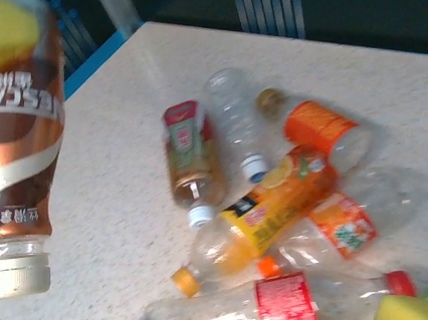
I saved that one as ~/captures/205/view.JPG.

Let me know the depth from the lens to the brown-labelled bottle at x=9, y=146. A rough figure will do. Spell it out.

Eight inches.

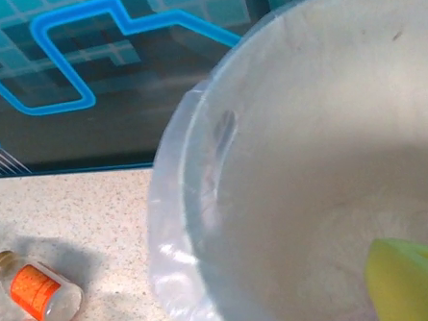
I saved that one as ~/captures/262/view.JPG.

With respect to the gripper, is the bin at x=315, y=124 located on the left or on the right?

Right.

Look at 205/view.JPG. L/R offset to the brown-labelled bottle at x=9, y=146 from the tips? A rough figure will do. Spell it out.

Left by three inches.

